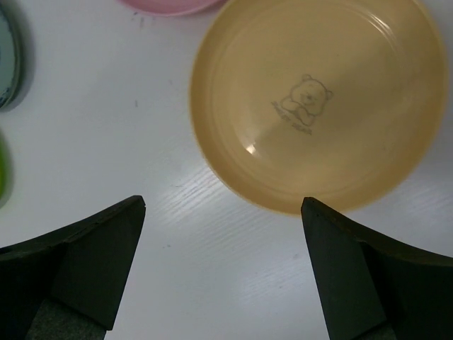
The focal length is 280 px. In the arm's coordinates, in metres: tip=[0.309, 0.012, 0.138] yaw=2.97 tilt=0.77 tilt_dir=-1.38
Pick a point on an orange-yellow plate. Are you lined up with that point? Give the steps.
Orange-yellow plate: pixel (318, 95)
Where the gripper would land if it went straight down: (268, 168)
Gap right in the picture ≈ 0.041 m
Gap up in the picture ≈ 0.066 m
Picture right, in the arm's axes = (cos(yaw), sin(yaw)) = (cos(2.97), sin(2.97)) = (-0.985, 0.171)
Picture up, in the arm's axes = (-sin(yaw), cos(yaw)) = (-0.171, -0.985)
Move = gap right * picture right + gap up * picture up = 0.041 * (-0.985, 0.171) + 0.066 * (-0.171, -0.985) = (-0.052, -0.058) m
New position = tip + move = (0.309, 0.012) + (-0.052, -0.058) = (0.257, -0.046) m
Length of the move = sqrt((-0.052)^2 + (-0.058)^2) = 0.078 m
Lined up (within 0.02 m)? 0.078 >= 0.02, so no
